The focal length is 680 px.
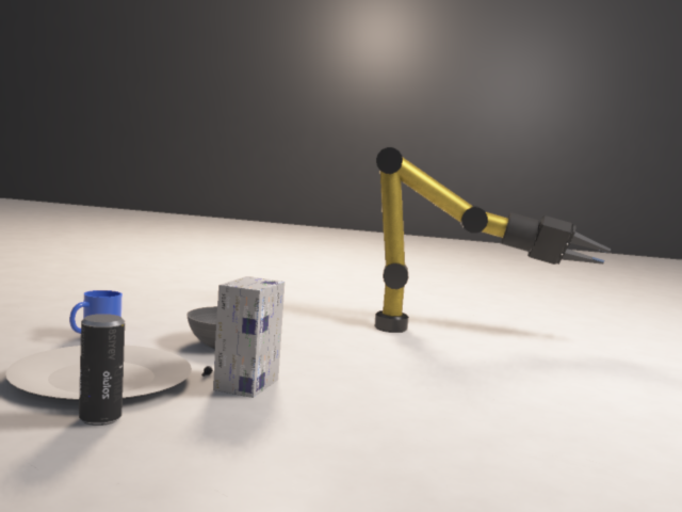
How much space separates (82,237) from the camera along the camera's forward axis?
2.55 m

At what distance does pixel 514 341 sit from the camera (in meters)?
1.47

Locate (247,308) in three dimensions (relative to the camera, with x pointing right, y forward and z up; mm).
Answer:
(-135, 994, -77)

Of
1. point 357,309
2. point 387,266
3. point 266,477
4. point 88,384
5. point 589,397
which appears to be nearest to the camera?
point 266,477

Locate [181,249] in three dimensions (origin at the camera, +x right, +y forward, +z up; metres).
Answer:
(-0.569, 2.445, 0.025)

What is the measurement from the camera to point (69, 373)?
103.8cm

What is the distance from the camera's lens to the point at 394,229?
1445mm

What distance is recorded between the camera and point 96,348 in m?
0.85

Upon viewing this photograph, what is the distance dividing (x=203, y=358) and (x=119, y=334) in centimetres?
32.7

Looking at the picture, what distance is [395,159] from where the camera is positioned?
55.79 inches

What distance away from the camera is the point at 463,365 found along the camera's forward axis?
1.26 metres

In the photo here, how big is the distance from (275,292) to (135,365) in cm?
26.7

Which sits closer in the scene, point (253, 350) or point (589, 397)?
point (253, 350)

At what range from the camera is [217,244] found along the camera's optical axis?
2631 millimetres

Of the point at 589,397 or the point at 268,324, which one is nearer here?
the point at 268,324

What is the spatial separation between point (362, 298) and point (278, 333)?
757 mm

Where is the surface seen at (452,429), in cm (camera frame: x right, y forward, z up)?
(15.4, 94.6, -23.9)

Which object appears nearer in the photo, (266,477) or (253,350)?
(266,477)

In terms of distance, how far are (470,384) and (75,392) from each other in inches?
24.47

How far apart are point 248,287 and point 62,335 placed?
463 mm

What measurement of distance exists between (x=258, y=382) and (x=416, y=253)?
188.4cm

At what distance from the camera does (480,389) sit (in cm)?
112.7

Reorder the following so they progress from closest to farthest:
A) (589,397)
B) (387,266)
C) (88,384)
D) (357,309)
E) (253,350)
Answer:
1. (88,384)
2. (253,350)
3. (589,397)
4. (387,266)
5. (357,309)
